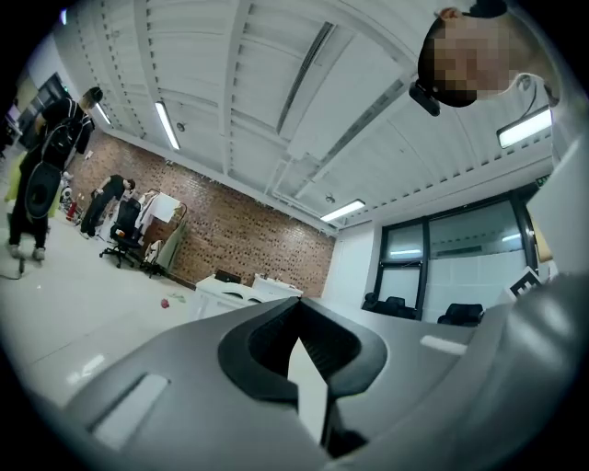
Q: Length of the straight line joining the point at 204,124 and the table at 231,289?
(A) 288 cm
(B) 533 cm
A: A
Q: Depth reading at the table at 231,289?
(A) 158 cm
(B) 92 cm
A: B
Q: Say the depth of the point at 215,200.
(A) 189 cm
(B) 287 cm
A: B
